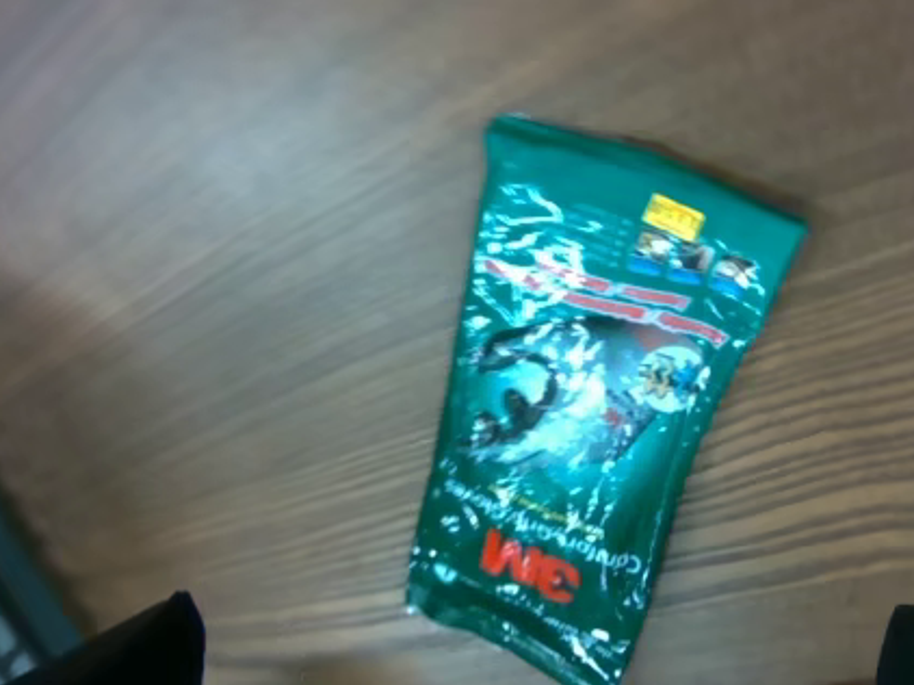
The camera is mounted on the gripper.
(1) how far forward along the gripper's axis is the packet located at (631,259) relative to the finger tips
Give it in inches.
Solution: Approx. 8.7 in.
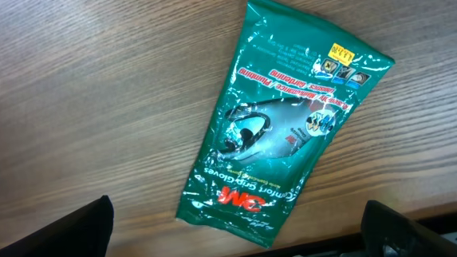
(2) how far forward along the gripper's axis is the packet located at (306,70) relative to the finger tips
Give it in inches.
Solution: Approx. 6.3 in.
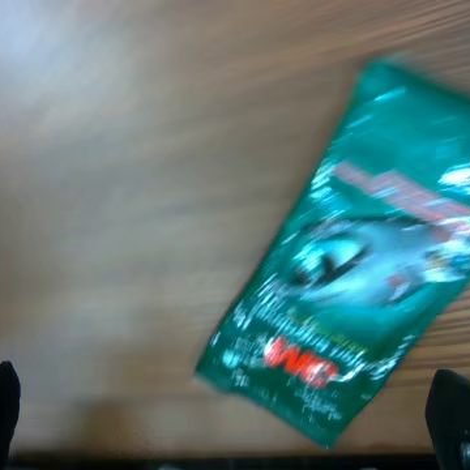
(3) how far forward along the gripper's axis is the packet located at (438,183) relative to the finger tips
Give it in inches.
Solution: Approx. 6.8 in.
